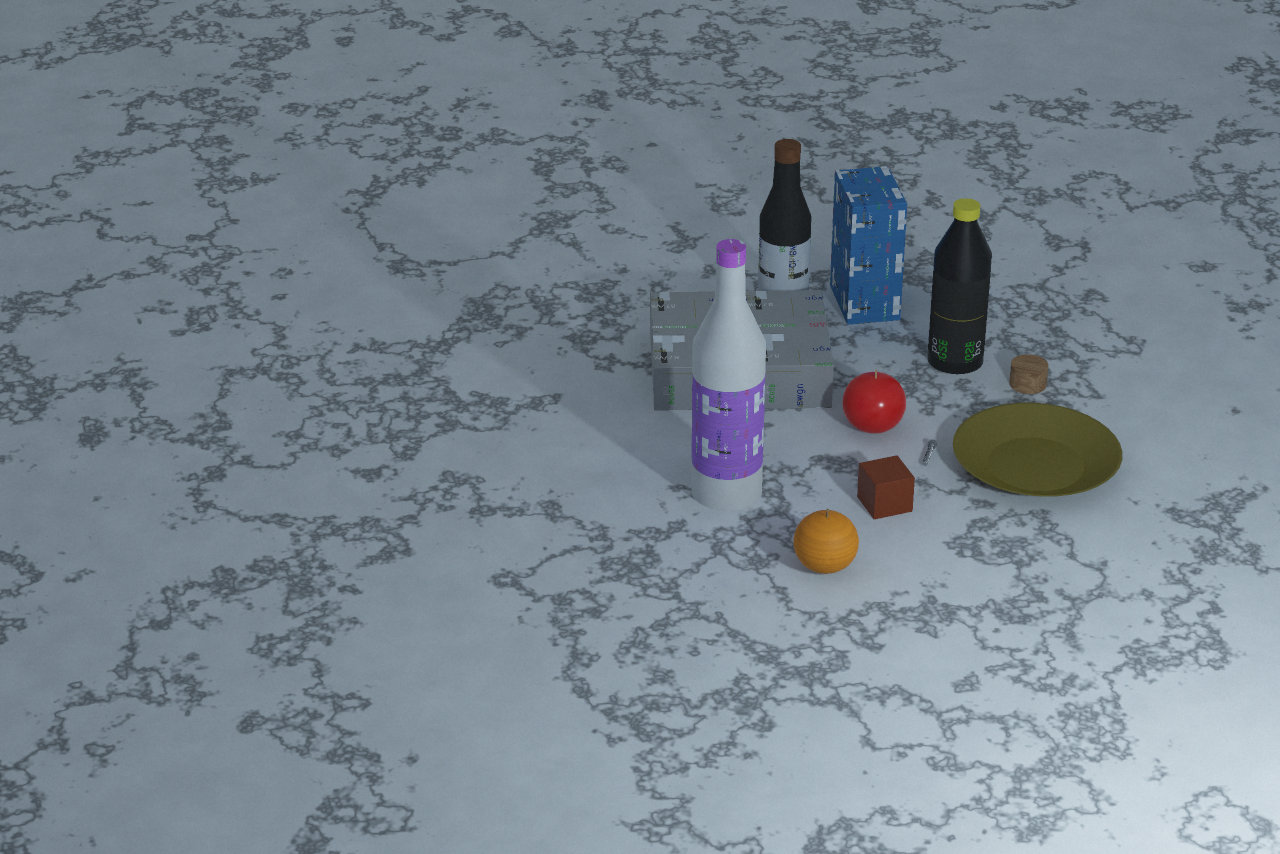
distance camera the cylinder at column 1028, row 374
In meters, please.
2.96

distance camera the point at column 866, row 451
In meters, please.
2.88

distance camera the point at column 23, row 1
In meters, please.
3.88

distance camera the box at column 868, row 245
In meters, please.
3.05

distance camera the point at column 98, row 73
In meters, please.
3.68

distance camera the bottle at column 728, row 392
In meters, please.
2.70

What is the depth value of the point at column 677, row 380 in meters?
2.93

